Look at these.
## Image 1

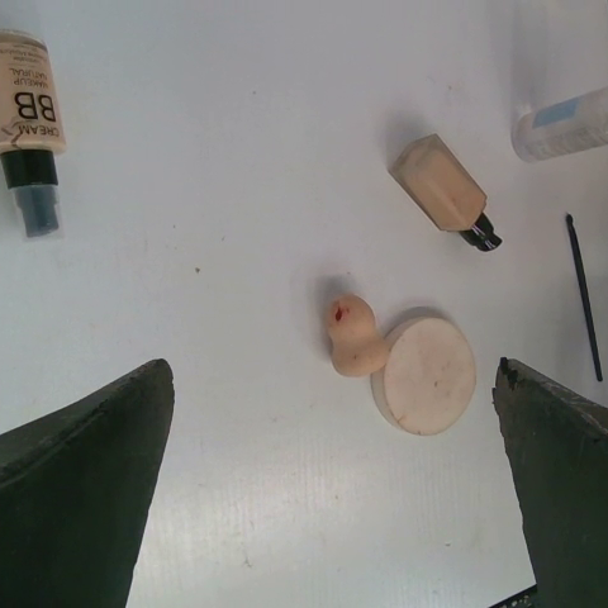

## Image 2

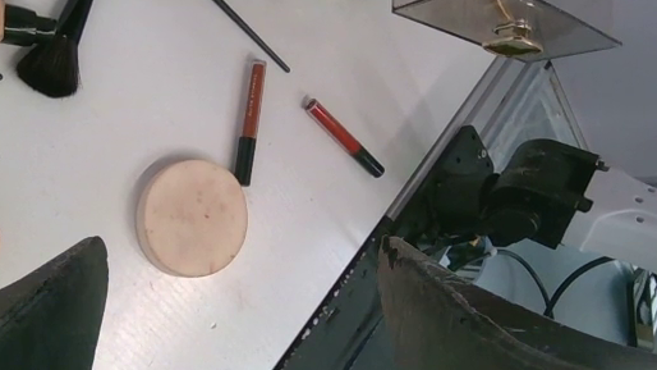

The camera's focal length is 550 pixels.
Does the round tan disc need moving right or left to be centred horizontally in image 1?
left
